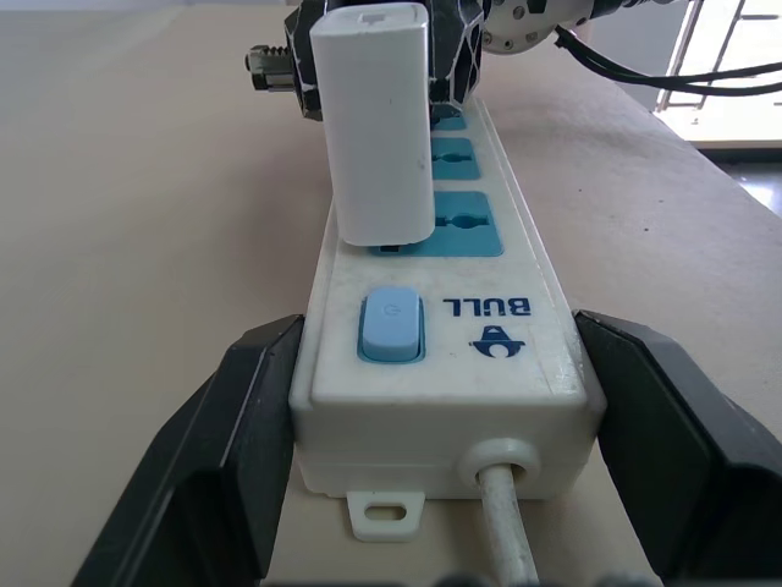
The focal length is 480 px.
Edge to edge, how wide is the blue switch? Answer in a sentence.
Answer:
Measured across, the blue switch comes to 1.2 centimeters.
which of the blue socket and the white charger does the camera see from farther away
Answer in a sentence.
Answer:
In terms of distance to the camera, between the blue socket and the white charger the larger belongs to the blue socket.
